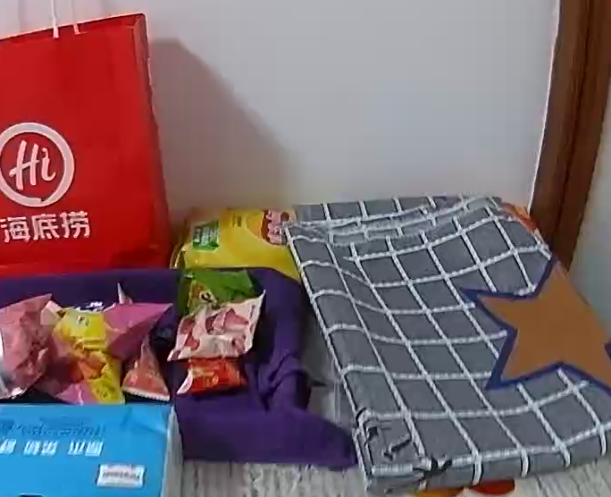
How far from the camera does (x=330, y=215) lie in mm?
581

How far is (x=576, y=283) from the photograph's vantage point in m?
0.66

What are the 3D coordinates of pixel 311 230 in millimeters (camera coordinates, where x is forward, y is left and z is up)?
(550, -6, 18)

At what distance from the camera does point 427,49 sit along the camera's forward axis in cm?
58.3

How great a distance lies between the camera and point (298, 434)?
351 millimetres

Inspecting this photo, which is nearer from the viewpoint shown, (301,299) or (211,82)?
(301,299)

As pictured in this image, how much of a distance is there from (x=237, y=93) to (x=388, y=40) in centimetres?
17.5

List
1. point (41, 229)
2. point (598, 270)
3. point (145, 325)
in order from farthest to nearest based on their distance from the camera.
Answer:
point (598, 270) > point (41, 229) > point (145, 325)

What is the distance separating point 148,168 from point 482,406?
1.128 ft

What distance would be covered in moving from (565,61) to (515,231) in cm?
23.2

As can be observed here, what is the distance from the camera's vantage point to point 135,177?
479 millimetres

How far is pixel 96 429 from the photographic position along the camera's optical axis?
11.63 inches

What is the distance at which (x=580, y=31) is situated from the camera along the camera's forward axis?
548 mm

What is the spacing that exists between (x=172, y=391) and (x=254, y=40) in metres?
0.36

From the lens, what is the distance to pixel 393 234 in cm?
56.6

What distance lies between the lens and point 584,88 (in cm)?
57.4

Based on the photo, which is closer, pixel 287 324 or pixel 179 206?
pixel 287 324

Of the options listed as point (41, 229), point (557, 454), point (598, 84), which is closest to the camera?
point (557, 454)

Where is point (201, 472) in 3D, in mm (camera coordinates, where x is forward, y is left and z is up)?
(345, 69, -150)

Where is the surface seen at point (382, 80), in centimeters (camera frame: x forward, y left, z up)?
(59.4, -8.8, 18.9)

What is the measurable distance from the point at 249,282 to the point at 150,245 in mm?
105

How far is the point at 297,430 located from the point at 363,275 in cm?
20.6

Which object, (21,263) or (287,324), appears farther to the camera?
(21,263)
